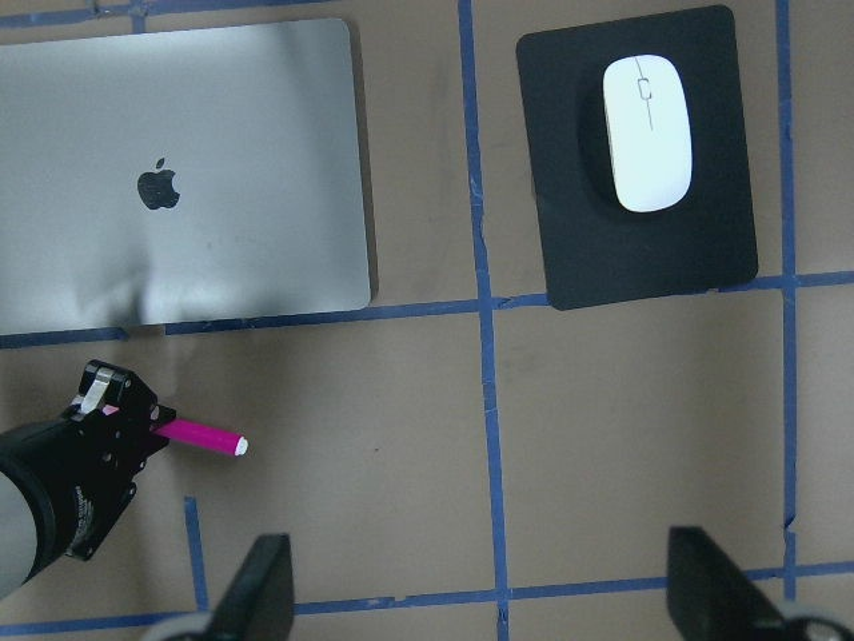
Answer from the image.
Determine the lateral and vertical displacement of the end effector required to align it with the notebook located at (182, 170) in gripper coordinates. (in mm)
199 mm to the left; 136 mm up.

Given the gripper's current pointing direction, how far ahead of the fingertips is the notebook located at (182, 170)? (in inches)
13 in.

